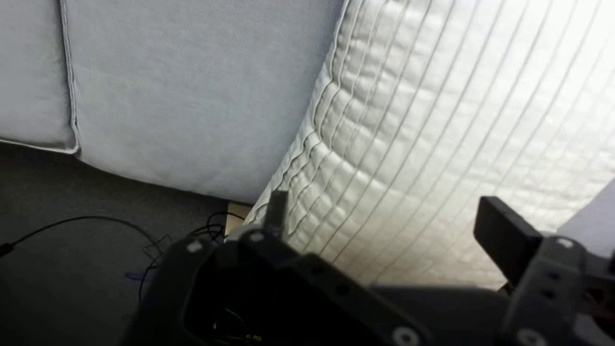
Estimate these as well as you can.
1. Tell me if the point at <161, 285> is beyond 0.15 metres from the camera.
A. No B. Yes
A
